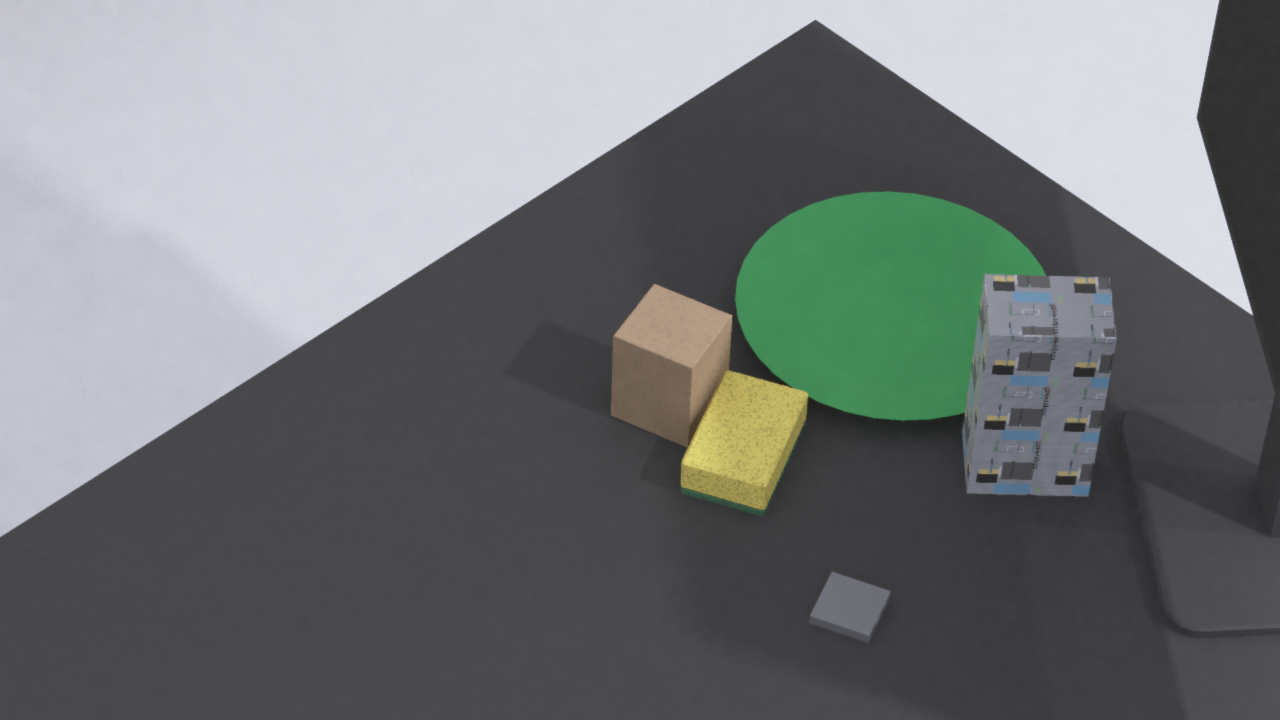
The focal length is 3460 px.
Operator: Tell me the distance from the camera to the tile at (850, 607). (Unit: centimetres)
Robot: about 247 centimeters
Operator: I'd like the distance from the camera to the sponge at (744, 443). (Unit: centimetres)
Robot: about 254 centimeters
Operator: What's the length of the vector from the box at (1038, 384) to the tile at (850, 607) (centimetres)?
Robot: about 21 centimeters
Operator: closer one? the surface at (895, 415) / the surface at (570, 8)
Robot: the surface at (895, 415)
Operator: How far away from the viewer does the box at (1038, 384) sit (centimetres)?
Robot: about 247 centimeters
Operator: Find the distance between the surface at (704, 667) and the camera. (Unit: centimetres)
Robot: about 244 centimeters
